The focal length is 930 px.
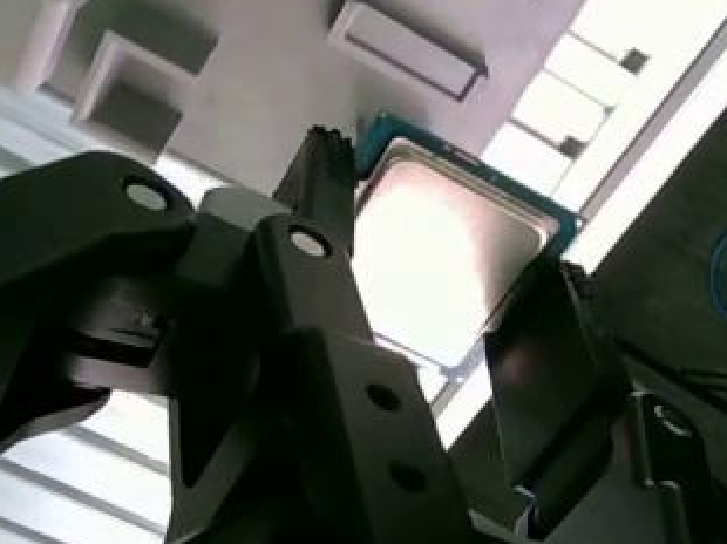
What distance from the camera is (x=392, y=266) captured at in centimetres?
15.5

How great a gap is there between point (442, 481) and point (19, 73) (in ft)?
0.537

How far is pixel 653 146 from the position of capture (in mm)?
364

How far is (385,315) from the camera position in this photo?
0.516 feet

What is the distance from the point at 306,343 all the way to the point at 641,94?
0.969 feet

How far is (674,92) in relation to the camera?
13.95 inches

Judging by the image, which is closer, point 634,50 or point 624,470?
point 624,470

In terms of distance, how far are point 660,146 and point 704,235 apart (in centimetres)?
102.1

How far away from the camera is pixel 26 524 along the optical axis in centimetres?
48.0

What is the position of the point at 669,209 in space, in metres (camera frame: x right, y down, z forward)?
(0.429, -0.087, 1.299)

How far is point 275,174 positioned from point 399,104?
0.057 meters

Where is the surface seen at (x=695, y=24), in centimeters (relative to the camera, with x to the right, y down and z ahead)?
(12.2, -9.1, 34.2)

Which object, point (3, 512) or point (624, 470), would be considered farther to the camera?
point (3, 512)

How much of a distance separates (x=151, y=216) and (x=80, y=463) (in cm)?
38.3

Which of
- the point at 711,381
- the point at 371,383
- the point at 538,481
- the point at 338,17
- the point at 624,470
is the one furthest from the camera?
the point at 711,381

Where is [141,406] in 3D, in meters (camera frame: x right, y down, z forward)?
(-0.105, 0.064, 0.438)

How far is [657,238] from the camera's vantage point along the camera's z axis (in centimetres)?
132.1

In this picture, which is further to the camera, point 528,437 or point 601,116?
point 601,116

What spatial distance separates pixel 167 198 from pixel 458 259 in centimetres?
5.9

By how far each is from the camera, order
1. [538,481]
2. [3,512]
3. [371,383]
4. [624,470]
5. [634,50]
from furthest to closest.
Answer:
1. [3,512]
2. [634,50]
3. [538,481]
4. [624,470]
5. [371,383]

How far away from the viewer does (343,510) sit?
0.253 ft

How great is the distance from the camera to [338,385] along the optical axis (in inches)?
3.45

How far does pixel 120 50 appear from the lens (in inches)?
12.52
